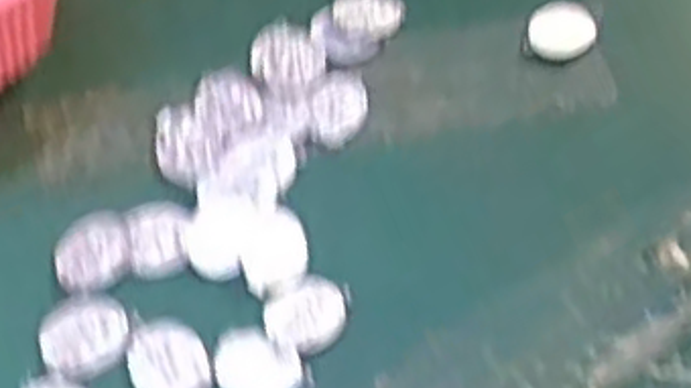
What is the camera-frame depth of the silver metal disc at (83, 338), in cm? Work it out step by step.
Opposite edges: (37, 338), (128, 338)
True span parallel to the image plane ≈ 2.7 cm
Apparent span = 128 - 37 = 91 px
Focal length ≈ 1150 px
Distance from the camera = focal length * true span / apparent span = 1150 * 2.7 / 91 = 34.1 cm
